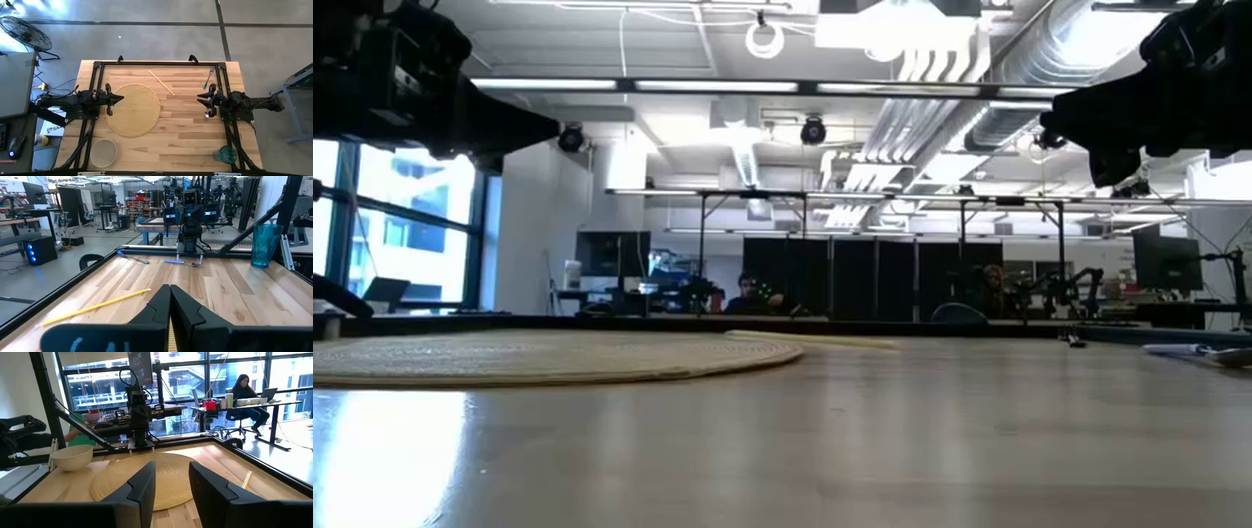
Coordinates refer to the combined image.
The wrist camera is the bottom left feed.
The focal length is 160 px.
the thin yellow stick at [246, 480] left-right relation to gripper: Right.
fingertip plane to the thin yellow stick at [246, 480]: 26.5 centimeters.
the round woven placemat at [170, 480] z-depth: 45.6 centimeters.
